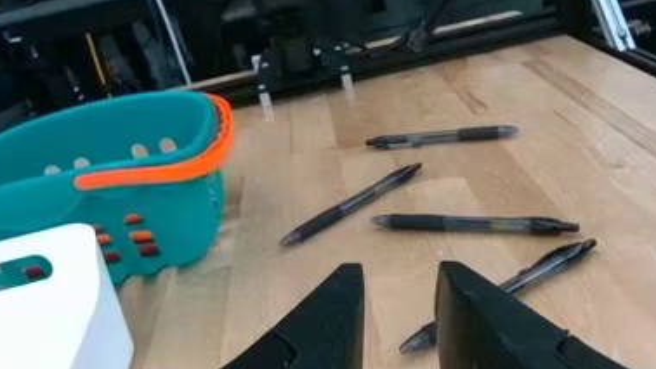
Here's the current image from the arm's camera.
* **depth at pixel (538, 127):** 51.5 centimeters.
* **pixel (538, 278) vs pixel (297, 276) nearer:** Pixel (538, 278).
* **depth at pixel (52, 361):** 36.0 centimeters.
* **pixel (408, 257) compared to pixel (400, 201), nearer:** Pixel (408, 257).
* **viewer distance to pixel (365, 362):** 30.8 centimeters.
